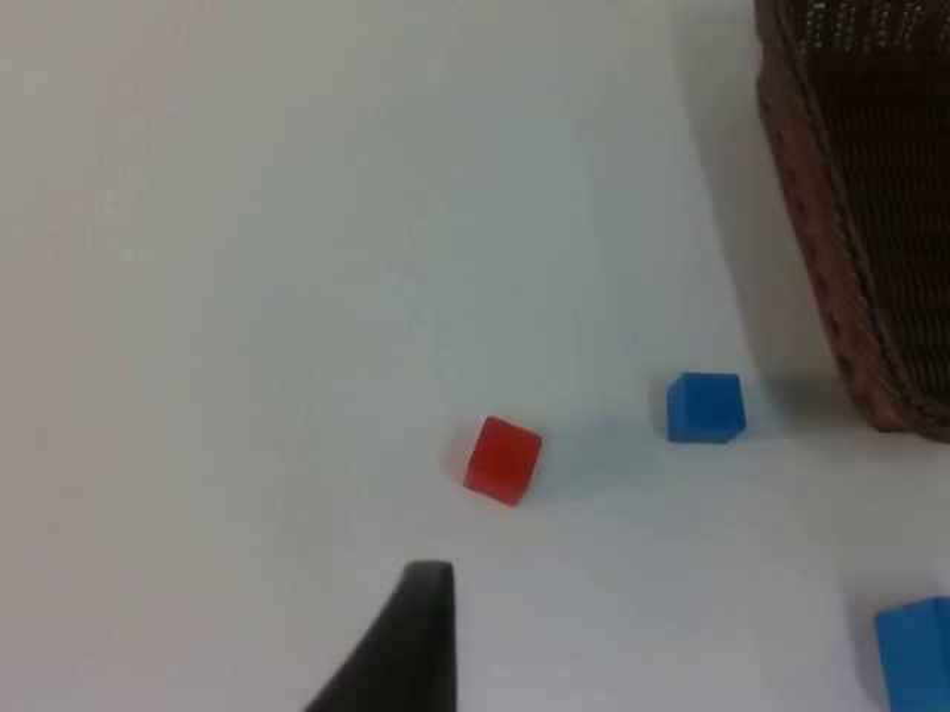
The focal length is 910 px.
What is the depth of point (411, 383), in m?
0.463
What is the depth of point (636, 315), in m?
0.496
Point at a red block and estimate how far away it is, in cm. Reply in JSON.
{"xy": [503, 462], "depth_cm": 42.0}
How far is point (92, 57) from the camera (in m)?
0.523
